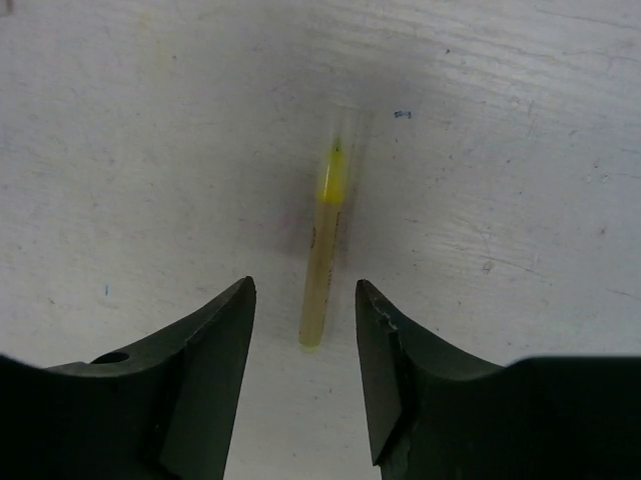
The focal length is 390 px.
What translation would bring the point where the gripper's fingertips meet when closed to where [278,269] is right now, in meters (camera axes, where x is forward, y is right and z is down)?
(0.043, -0.014, -0.005)

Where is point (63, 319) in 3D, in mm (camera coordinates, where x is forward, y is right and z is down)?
(228, -151, 43)

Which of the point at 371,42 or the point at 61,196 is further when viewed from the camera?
the point at 61,196

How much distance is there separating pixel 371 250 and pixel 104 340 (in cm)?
16.7

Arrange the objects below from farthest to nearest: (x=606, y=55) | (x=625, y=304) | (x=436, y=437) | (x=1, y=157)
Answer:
(x=1, y=157), (x=625, y=304), (x=606, y=55), (x=436, y=437)

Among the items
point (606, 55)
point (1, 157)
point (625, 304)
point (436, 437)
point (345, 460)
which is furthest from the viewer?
point (345, 460)

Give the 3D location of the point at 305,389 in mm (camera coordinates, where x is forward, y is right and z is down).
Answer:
(219, -8, 80)

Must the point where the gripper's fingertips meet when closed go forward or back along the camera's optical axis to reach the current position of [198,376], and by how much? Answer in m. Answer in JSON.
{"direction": "back", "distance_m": 0.067}

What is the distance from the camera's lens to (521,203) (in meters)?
0.16

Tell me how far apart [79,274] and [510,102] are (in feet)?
0.74

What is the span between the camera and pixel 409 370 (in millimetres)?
70

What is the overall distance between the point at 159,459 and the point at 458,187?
0.14 meters

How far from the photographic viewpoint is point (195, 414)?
0.08 metres

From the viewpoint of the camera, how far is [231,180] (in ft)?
0.58

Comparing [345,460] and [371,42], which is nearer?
[371,42]

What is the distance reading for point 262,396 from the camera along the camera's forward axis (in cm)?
22.6

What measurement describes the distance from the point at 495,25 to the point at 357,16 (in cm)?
5.0

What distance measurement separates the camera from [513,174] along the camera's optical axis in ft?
0.52

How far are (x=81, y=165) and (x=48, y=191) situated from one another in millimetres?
26

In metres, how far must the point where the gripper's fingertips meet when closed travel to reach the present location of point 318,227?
0.04

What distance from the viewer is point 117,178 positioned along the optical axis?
187 mm

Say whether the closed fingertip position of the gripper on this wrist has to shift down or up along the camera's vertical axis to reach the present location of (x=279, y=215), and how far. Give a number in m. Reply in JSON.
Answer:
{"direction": "up", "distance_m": 0.031}

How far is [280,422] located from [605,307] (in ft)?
0.59

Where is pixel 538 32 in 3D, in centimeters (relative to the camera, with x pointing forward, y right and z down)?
(13.9, 7.8, -7.7)

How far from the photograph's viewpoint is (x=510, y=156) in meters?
0.16

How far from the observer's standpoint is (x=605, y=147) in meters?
0.15
